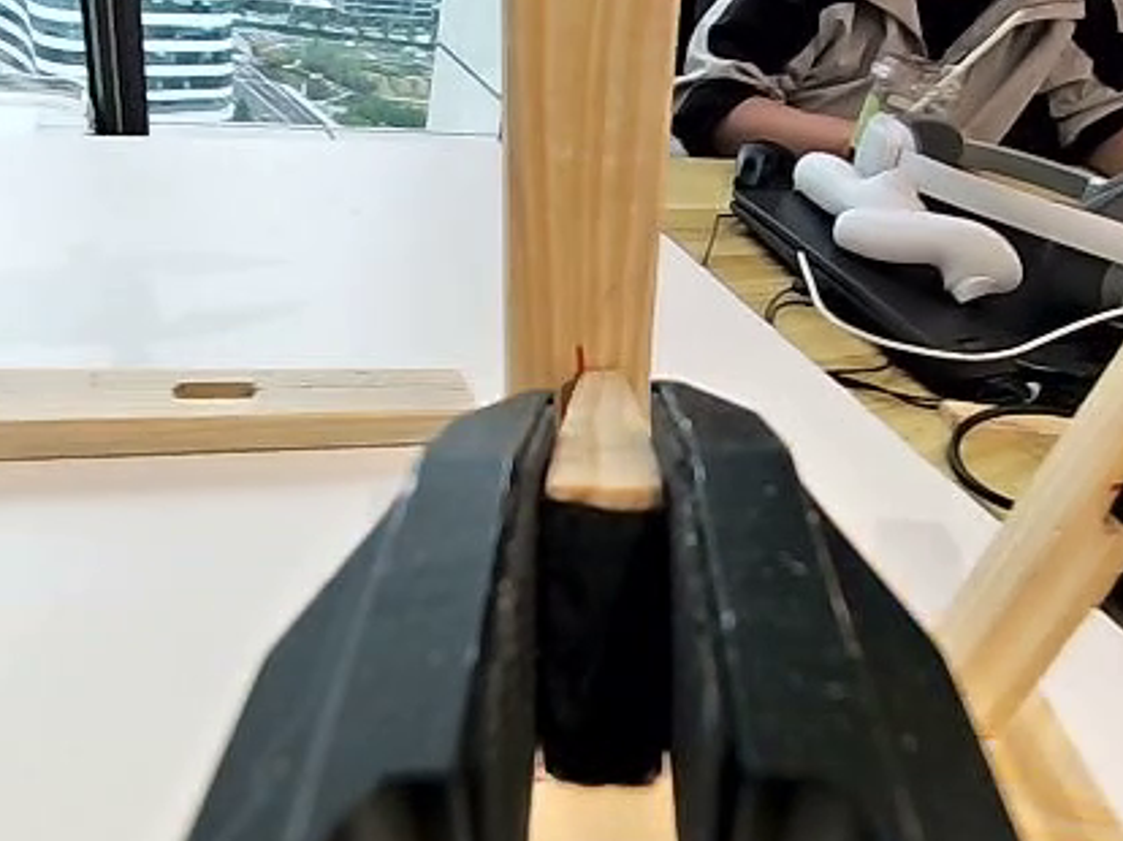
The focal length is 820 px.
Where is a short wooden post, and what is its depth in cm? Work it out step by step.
Pixel: (589, 14)
Opposite edges: (505, 163), (662, 175)
Apparent span = √((662 - 505)² + (175 - 163)²) = 157 px
Physical span ≈ 2.2 cm
Depth = focal length × physical span / apparent span = 820 × 2.2 / 157 = 11.5 cm
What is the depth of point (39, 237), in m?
0.442
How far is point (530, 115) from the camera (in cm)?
11.0
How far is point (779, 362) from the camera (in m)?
0.513
